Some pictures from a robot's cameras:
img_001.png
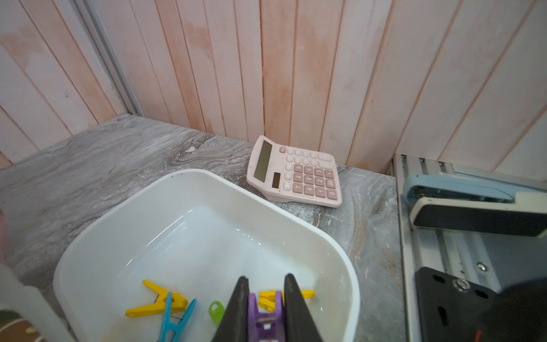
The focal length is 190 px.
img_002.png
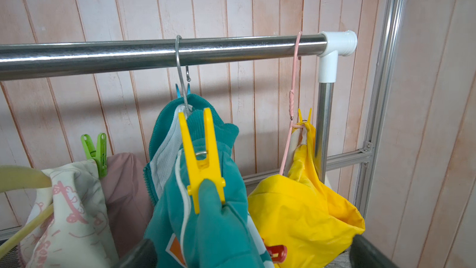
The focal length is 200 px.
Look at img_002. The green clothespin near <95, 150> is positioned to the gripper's left.
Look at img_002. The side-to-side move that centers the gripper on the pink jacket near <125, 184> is 18.0cm to the left.
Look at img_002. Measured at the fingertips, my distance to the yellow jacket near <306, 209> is 15.8cm.
